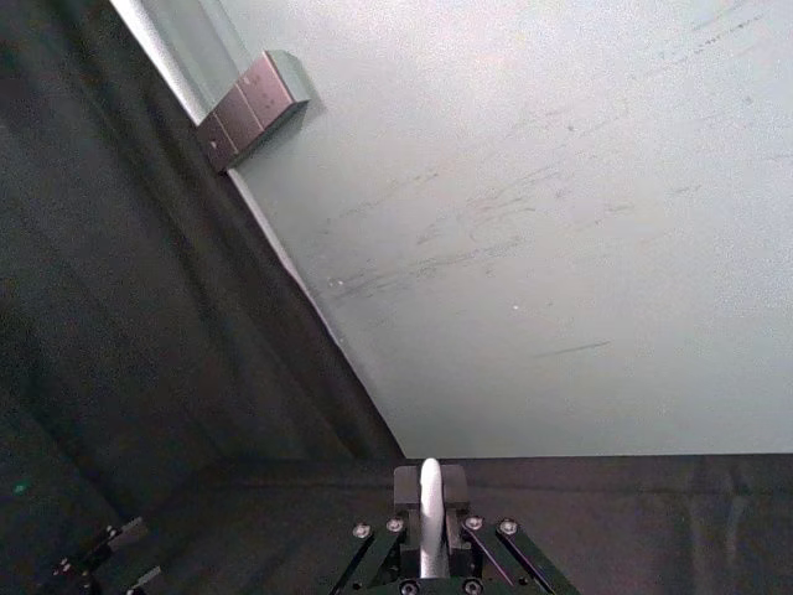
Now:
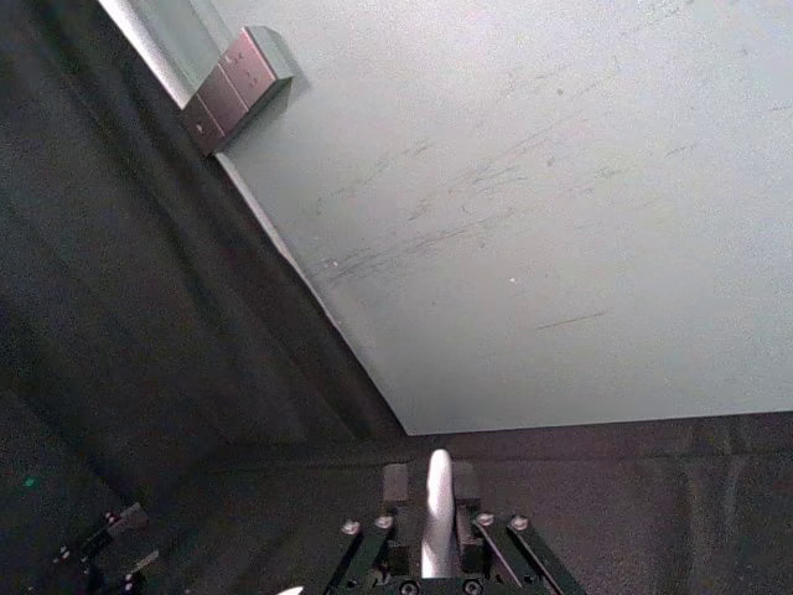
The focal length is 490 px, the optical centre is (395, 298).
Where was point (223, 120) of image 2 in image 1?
[238, 138]
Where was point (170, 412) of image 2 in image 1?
[168, 423]
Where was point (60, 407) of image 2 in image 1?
[59, 414]
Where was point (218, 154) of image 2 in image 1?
[230, 170]
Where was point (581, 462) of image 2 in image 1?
[584, 494]
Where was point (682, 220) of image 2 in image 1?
[684, 257]
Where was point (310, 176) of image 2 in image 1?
[320, 196]
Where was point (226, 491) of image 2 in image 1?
[222, 506]
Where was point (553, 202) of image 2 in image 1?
[559, 234]
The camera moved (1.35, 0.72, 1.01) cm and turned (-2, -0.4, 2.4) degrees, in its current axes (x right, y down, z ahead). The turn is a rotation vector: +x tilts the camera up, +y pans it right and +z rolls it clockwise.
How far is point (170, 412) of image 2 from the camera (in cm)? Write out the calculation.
In image 1: (168, 423)
Lens distortion: small
With the camera's turn undone = (168, 423) rotated by (2, 0.4, -2.4) degrees = (179, 414)
Shift in x = 179 - 170 = 9 px, too small to triangulate
Depth ~ 91.9 cm
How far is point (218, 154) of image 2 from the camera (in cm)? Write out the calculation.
In image 1: (230, 170)
Lens distortion: small
With the camera's turn undone = (230, 170) rotated by (2, 0.4, -2.4) degrees = (227, 159)
Shift in x = 227 - 218 = 9 px, too small to triangulate
Depth ~ 94.2 cm
